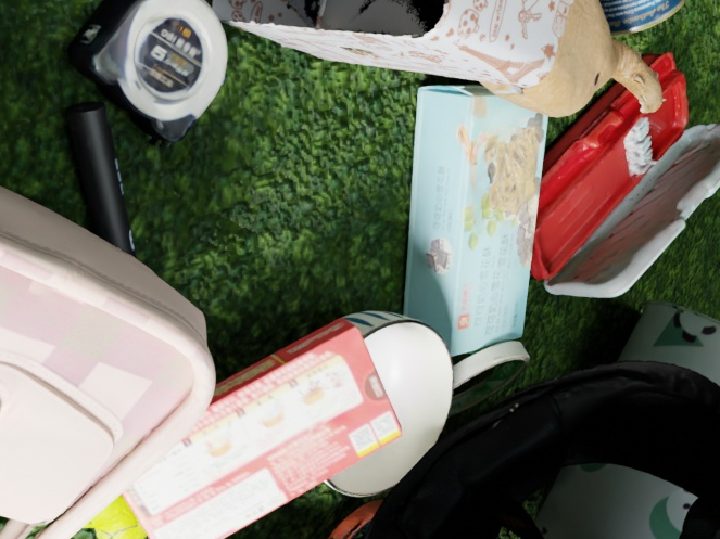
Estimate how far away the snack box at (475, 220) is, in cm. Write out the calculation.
Endpoints: (478, 86), (459, 357)
Real size ≈ 18.1 cm
Size in pixels = √((478 - 459)² + (357 - 86)²) = 272 px
Focal length ≈ 1000 px
Depth = focal length × real size / size in pixels = 1000 × 18.1 / 272 = 66.5 cm
